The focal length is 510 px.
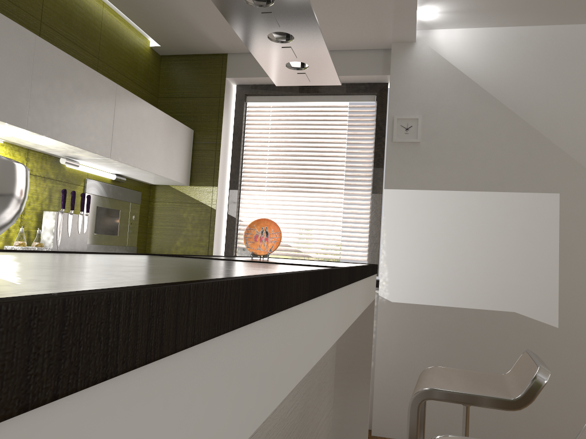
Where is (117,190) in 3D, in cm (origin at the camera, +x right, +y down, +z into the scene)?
(-121, -20, 350)

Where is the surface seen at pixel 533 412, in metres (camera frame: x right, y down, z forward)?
(1.49, 1.20, 3.14)

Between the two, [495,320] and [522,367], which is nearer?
[522,367]

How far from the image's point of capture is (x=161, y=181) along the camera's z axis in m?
3.73

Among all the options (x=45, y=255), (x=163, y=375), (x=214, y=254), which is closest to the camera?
(x=163, y=375)

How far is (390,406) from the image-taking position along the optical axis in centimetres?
334

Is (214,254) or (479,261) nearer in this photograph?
(479,261)

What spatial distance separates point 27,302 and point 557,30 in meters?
3.78

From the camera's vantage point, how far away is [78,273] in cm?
52

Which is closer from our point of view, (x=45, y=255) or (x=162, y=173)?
(x=45, y=255)

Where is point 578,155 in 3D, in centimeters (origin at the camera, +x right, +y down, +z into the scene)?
(180, -40, 320)

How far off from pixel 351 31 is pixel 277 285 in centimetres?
303

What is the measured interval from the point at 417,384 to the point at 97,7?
292 centimetres

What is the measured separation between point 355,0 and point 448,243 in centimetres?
163

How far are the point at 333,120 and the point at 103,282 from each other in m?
3.58

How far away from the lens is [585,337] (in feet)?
10.2

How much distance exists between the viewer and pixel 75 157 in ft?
9.47

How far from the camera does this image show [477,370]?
3.24m

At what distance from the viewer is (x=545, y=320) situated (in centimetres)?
317

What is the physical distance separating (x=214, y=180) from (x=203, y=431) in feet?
11.3

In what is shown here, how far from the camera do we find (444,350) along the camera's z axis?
3288 mm

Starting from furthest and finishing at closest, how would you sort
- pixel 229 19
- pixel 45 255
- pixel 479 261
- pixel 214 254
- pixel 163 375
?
pixel 214 254 → pixel 479 261 → pixel 229 19 → pixel 45 255 → pixel 163 375

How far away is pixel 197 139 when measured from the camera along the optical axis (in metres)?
3.91
